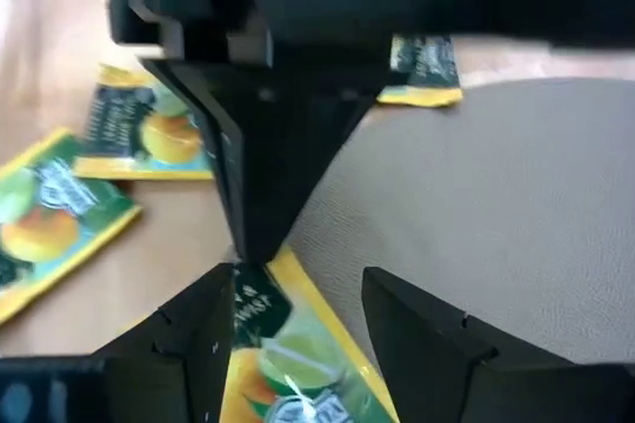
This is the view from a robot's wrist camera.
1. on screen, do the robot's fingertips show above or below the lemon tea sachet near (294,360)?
Above.
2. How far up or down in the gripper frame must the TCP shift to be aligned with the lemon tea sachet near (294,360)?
35 mm down.
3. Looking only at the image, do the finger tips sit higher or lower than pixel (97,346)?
Higher.
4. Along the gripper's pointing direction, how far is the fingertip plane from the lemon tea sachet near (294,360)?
Around 7 mm.
